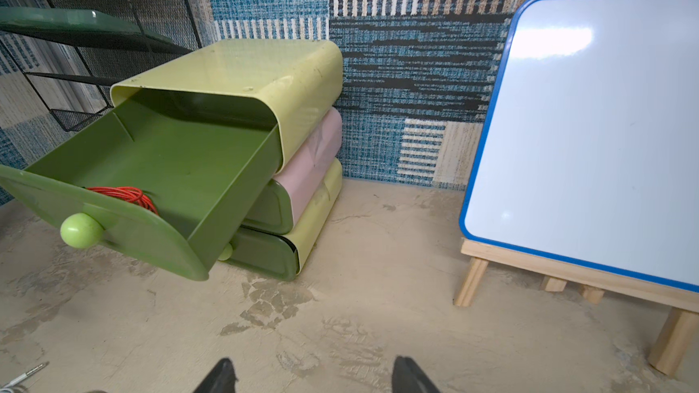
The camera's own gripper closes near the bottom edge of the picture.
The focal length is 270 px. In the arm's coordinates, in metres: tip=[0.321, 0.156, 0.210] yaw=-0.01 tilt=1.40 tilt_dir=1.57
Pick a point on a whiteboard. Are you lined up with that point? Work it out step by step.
Whiteboard: pixel (587, 185)
Where the gripper would land if it went straight down: below the image
Gap right in the image ≈ 0.245 m
Gap up in the image ≈ 0.170 m
Image right, in the arm's axes = (cos(yaw), sin(yaw)) = (cos(-0.01), sin(-0.01)) = (1.000, -0.010)
Image up, in the arm's axes = (-sin(yaw), cos(yaw)) = (0.010, 1.000)
Move = gap right × image right + gap up × image up = 0.245 × (1.000, -0.010) + 0.170 × (0.010, 1.000) = (0.247, 0.168) m
Target = tip + move = (0.321, 0.156) + (0.247, 0.168) = (0.568, 0.324) m
Distance to move = √(0.247² + 0.168²) = 0.299 m
Lined up (within 0.02 m)? 0.299 ≥ 0.02, so no
